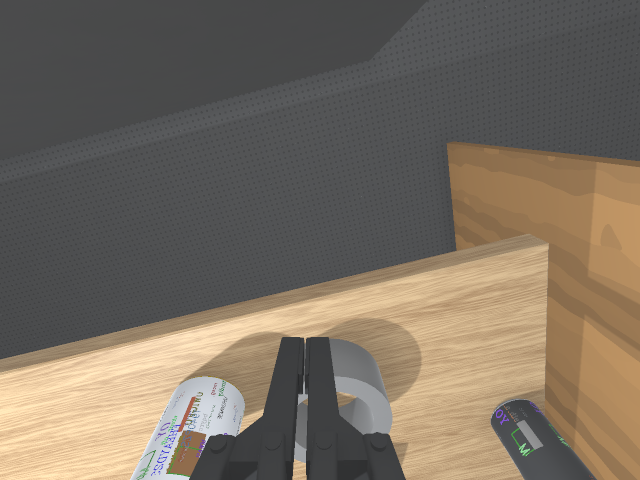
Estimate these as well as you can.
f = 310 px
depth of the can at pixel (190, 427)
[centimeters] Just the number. 25.0
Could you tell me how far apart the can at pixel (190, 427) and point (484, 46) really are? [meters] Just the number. 0.975
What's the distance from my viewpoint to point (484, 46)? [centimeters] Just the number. 76.9
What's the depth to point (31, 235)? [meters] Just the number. 0.891
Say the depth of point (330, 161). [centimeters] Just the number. 85.2
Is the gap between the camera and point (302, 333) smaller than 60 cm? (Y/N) Y
